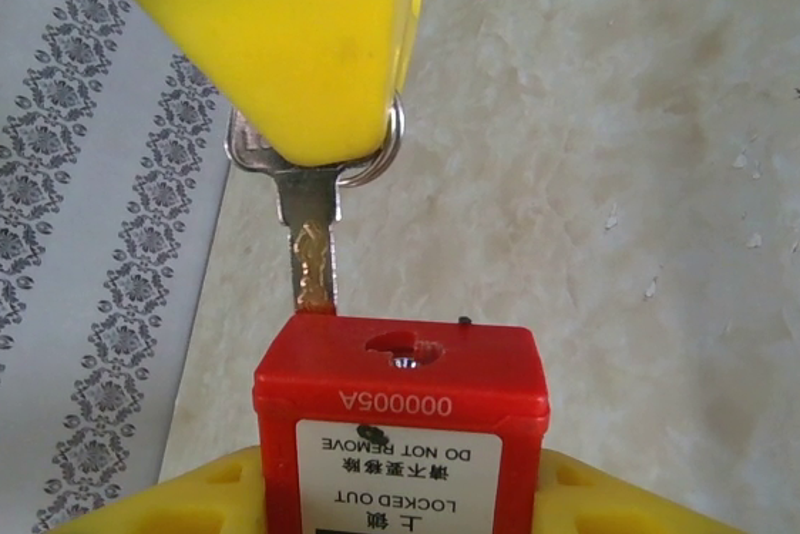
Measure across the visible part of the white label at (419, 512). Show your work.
Physical size ~ 2.6 cm
Opposite edges: (301, 501), (492, 519)
Apparent size = sqrt((492 - 301)**2 + (519 - 501)**2) = 192 px
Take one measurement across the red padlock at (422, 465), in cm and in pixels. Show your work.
Physical size ~ 3.6 cm
Opposite edges: (264, 465), (537, 465)
Apparent size = 537 - 264 = 273 px
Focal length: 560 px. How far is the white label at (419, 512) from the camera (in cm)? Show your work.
Depth = focal length * physical size / apparent size = 560 * 2.6 / 192 = 7.6 cm
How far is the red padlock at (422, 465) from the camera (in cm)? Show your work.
Depth = focal length * physical size / apparent size = 560 * 3.6 / 273 = 7.4 cm
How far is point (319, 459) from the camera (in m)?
0.074
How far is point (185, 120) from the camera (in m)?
0.703
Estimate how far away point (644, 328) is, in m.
0.302
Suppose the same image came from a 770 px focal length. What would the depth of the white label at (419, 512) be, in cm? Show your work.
Depth = focal length * physical size / apparent size = 770 * 2.6 / 192 = 10.4 cm
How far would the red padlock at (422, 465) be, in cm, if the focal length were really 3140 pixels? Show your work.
Depth = focal length * physical size / apparent size = 3140 * 3.6 / 273 = 41.4 cm
